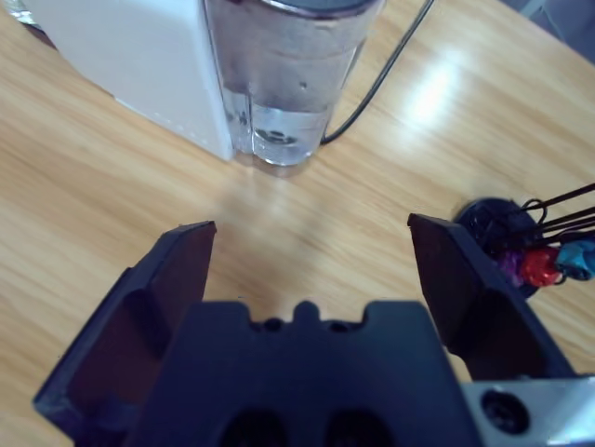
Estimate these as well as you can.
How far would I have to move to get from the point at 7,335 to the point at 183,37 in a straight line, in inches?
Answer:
10.1 inches
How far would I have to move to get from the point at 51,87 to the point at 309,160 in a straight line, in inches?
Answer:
10.1 inches
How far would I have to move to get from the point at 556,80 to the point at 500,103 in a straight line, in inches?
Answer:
4.5 inches
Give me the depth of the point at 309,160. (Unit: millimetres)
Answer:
269 millimetres
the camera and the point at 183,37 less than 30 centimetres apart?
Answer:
Yes
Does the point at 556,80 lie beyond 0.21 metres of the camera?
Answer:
Yes
